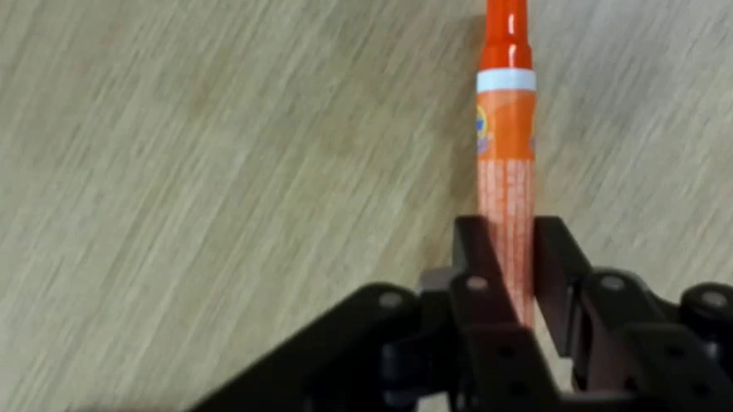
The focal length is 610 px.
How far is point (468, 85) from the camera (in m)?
0.192
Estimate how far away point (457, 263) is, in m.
0.157
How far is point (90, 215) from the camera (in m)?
0.200
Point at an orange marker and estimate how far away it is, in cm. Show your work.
Position in the image: (508, 76)
Endpoints: (477, 147), (532, 148)
Size in pixels = √((532 − 477)² + (148 − 147)²) = 55 px
True size ≈ 1.5 cm
Distance from the camera = focal length × true size / size in pixels = 610 × 1.5 / 55 = 16.6 cm
